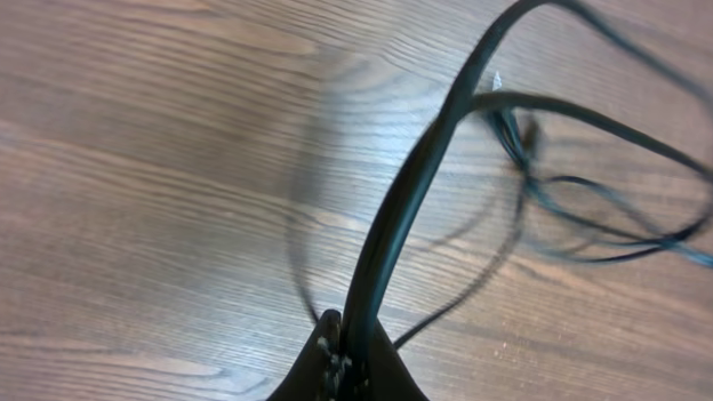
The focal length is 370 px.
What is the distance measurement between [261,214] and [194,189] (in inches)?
2.15

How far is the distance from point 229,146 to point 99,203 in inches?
4.36

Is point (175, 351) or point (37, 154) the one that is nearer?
point (37, 154)

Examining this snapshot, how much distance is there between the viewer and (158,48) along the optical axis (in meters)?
0.269

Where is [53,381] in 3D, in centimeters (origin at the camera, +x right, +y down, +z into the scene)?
(-25.8, 15.3, 31.2)

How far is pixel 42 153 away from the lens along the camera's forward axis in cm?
27.6

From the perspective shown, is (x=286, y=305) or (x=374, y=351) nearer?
(x=374, y=351)

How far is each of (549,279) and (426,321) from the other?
0.384 ft

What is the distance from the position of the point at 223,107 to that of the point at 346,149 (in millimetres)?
99

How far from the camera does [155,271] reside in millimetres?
301

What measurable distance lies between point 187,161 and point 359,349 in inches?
10.11

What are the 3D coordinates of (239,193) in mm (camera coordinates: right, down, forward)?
(-93, -5, 295)

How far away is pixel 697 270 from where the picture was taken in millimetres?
345

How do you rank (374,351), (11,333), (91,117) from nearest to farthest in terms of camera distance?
(374,351), (91,117), (11,333)

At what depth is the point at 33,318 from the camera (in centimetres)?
30.0

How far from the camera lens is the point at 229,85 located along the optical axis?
278mm

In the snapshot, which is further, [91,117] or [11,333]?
[11,333]

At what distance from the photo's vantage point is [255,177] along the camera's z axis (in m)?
0.293

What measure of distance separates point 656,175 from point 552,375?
0.207 meters

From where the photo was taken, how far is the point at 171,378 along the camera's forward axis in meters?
0.322

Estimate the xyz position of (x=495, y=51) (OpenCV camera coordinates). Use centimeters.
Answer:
(10.9, -11.7, 29.0)

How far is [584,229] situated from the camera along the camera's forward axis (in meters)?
0.327

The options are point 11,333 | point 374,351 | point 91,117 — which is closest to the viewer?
point 374,351
